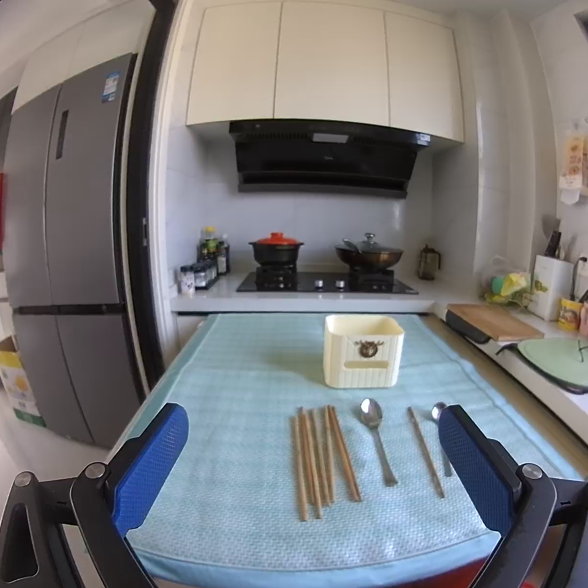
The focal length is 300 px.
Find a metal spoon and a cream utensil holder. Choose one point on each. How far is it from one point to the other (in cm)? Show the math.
Metal spoon: at (371, 416), depth ≈ 50.5 cm
Cream utensil holder: at (363, 347), depth ≈ 58.7 cm
Difference in the image plane ≈ 11.8 cm
Depth difference = 58.7 - 50.5 = 8.2 cm
Straight-line distance = √(difference in the image plane² + depth difference²) = √(11.8² + 8.2²) = 14.4 cm
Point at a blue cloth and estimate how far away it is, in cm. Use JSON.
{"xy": [223, 526], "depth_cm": 29.2}
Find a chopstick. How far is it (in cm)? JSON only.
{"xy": [334, 416], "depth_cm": 52.1}
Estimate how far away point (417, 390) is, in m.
0.612
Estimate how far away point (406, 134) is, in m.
1.062
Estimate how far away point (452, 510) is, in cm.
30.8
